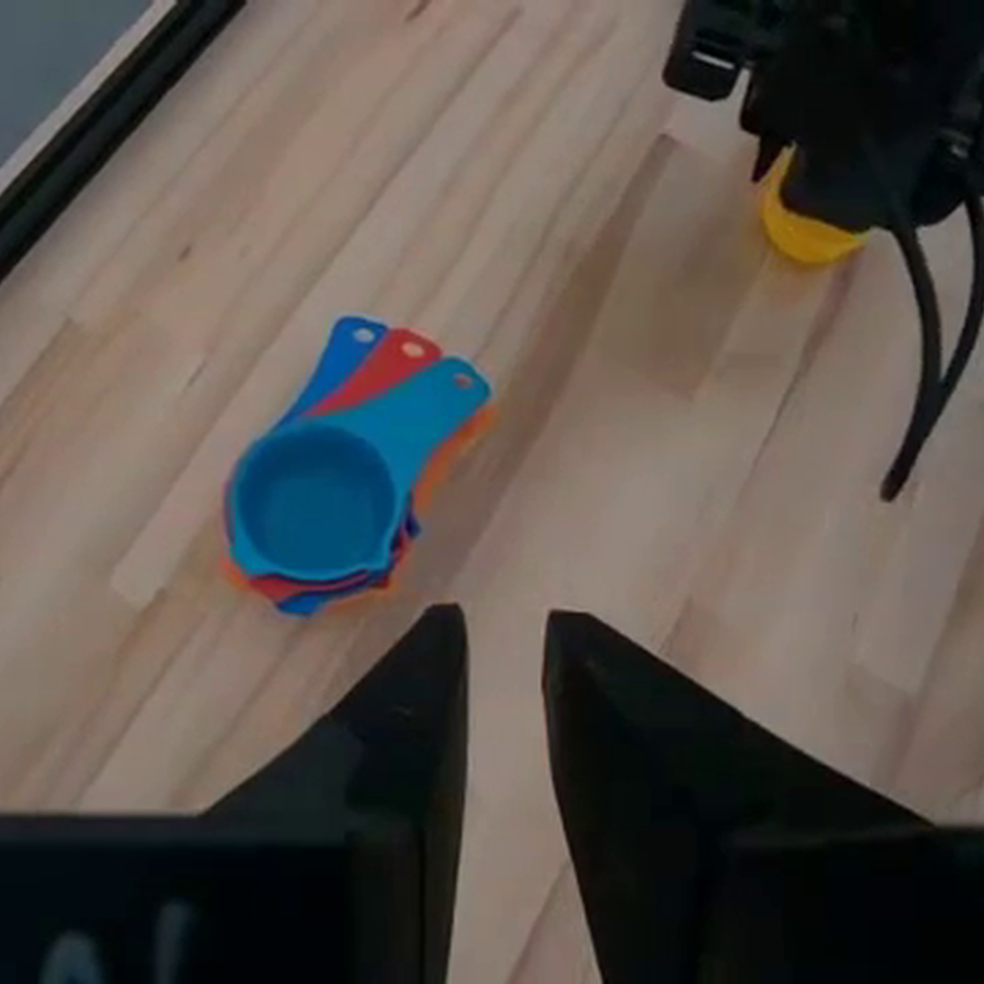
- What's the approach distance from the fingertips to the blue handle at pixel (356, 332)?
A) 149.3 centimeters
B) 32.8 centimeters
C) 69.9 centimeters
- B
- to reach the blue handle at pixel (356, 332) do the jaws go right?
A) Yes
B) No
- B
